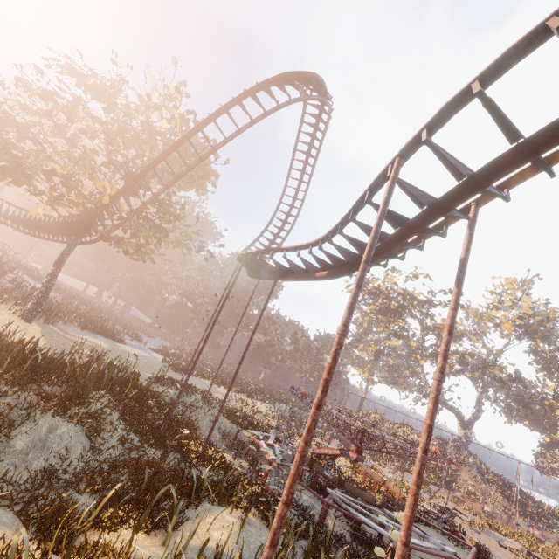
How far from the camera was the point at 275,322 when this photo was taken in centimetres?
7444

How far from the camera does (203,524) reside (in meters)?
8.26

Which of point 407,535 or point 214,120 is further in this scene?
point 214,120

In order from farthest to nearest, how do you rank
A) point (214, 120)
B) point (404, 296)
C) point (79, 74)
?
point (404, 296), point (79, 74), point (214, 120)

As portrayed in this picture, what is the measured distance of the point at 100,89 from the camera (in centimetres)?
1792

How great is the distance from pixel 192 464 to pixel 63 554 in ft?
23.6

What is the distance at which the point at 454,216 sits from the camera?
614 cm

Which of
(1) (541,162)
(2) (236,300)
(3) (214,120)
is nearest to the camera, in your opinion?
(1) (541,162)

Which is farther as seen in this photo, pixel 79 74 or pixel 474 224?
pixel 79 74

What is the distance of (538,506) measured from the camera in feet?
116

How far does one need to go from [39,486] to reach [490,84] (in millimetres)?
13048

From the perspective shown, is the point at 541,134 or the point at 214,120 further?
the point at 214,120

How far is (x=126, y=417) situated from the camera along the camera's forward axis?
11078mm

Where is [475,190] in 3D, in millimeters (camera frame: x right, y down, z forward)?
(3513, -1588, 5008)

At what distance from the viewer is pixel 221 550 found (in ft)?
22.8

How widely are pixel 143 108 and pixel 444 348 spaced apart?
95.6 ft

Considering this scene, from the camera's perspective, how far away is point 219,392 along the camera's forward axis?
93.7 ft

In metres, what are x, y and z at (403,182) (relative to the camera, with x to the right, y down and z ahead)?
(2.65, -2.09, 6.00)

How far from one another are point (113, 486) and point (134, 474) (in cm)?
85

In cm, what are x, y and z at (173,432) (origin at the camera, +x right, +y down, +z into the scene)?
(-532, 769, 1402)

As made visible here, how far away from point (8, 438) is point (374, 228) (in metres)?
10.3

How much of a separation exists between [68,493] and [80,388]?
160 inches

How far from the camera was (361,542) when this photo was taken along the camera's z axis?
10945mm
